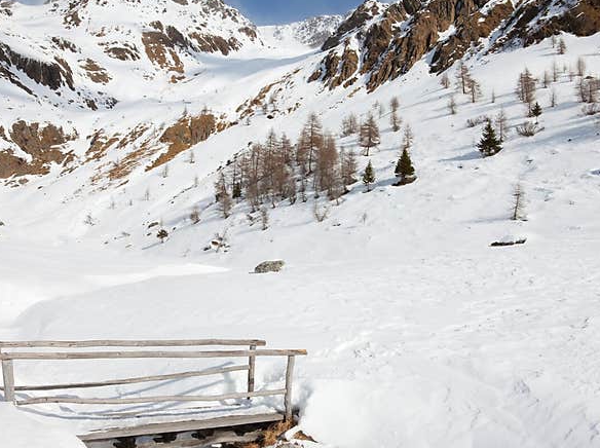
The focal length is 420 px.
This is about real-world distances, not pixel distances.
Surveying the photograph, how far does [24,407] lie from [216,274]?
50.1 feet

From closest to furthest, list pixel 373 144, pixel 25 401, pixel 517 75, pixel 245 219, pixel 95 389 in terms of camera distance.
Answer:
pixel 25 401 < pixel 95 389 < pixel 245 219 < pixel 373 144 < pixel 517 75

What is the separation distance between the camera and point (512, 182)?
116 ft

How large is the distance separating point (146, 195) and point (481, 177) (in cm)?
5014

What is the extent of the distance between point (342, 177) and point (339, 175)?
0.49 m

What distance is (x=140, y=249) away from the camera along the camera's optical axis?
1977 inches

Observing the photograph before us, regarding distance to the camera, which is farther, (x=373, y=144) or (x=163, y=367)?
(x=373, y=144)

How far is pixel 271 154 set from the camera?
5905 centimetres

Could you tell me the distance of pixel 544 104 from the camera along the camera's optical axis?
52649mm

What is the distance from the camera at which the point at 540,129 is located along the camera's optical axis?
1749 inches

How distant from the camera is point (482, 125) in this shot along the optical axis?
50.9 m

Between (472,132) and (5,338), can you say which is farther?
(472,132)

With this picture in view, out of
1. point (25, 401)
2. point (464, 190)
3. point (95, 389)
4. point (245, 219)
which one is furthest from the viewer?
point (245, 219)

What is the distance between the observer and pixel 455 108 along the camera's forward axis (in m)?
60.9

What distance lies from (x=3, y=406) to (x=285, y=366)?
5557mm

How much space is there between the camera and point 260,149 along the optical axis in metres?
64.3

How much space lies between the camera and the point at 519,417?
7661mm

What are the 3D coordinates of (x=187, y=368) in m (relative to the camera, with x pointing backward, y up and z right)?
(-10.75, -3.71, -2.88)

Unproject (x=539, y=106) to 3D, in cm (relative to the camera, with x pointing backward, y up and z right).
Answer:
(-5073, 1422, 2910)

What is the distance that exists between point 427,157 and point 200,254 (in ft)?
86.8

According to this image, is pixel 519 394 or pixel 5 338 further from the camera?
pixel 5 338

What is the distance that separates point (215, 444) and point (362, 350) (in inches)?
170

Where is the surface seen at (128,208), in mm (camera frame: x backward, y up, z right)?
(-66008, 2371, -26315)
